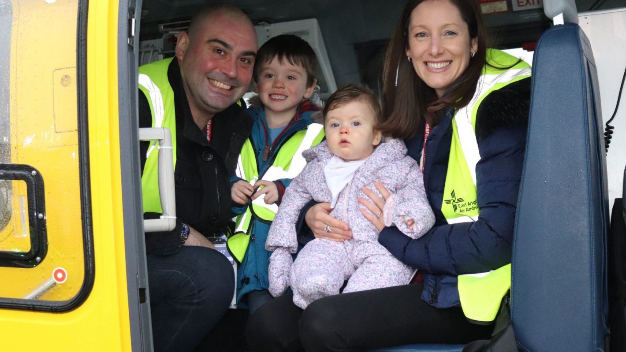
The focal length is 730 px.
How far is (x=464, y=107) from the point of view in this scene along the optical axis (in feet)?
7.29

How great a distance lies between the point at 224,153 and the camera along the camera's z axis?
114 inches

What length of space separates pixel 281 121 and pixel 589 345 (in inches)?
63.0

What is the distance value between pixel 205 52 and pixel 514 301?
5.41 ft

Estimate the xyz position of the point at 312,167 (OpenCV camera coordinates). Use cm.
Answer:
(0, -3, 273)

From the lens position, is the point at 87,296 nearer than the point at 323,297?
Yes

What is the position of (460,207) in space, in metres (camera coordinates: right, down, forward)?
(0.45, 0.09, 2.21)

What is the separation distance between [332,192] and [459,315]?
2.21 feet

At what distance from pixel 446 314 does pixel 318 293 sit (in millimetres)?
421

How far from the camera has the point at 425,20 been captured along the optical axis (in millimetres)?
2487

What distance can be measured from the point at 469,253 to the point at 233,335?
111 centimetres

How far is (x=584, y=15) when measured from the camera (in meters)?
2.97

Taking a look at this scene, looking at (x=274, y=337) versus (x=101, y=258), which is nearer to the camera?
(x=101, y=258)

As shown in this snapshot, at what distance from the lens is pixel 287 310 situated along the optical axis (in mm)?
2448

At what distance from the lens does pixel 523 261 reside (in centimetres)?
195

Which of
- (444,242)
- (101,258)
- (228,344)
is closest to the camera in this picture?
(101,258)

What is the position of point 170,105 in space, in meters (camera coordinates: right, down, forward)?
(-0.53, -0.26, 2.70)

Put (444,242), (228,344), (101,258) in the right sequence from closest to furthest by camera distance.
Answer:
(101,258) < (444,242) < (228,344)

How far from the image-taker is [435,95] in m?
2.58

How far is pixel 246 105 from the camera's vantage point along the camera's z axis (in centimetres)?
332

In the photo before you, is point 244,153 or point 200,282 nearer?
point 200,282

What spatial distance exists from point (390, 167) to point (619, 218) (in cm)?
73

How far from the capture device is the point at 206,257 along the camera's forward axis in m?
2.57
